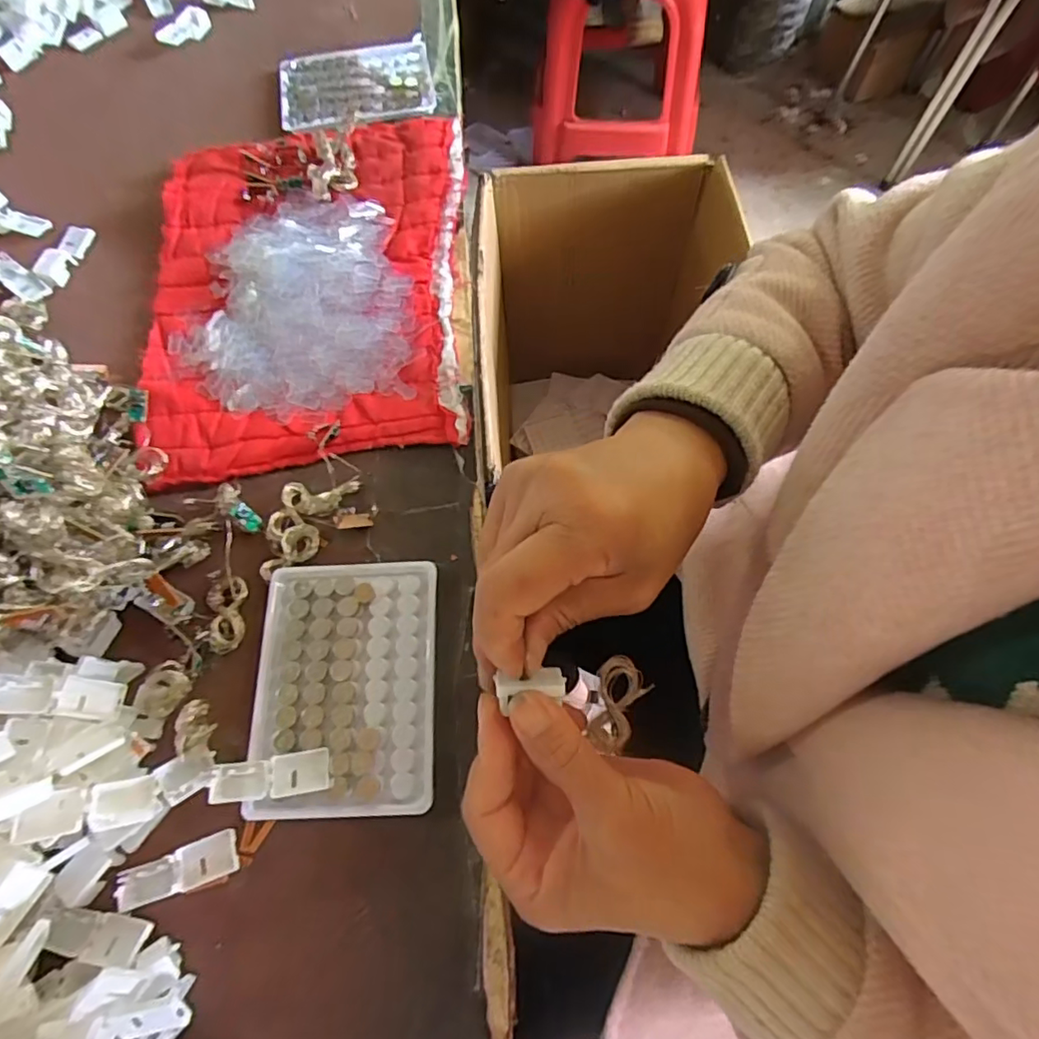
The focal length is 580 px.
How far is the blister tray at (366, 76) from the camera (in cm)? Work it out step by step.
Endpoints: (279, 94), (431, 73)
Real size ≈ 13.4 cm
Apparent size = √((431 - 279)² + (94 - 73)²) = 153 px
Depth = focal length · real size / apparent size = 580 · 13.4 / 153 = 50.8 cm
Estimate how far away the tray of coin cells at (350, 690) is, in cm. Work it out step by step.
Endpoints: (342, 565), (342, 818)
Real size ≈ 13.7 cm
Apparent size = 818 - 565 = 253 px
Depth = focal length · real size / apparent size = 580 · 13.7 / 253 = 31.4 cm
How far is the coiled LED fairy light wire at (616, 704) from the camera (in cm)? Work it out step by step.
Endpoints: (631, 660), (595, 746)
Real size ≈ 4.1 cm
Apparent size = √((631 - 595)² + (746 - 660)²) = 93 px
Depth = focal length · real size / apparent size = 580 · 4.1 / 93 = 25.6 cm
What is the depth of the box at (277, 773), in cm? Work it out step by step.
Endpoints: (208, 790), (329, 769)
Real size ≈ 6.2 cm
Apparent size = √((329 - 208)² + (790 - 769)²) = 123 px
Depth = focal length · real size / apparent size = 580 · 6.2 / 123 = 29.2 cm
